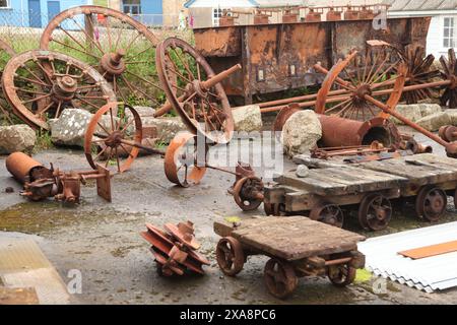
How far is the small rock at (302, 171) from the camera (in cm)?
713.7
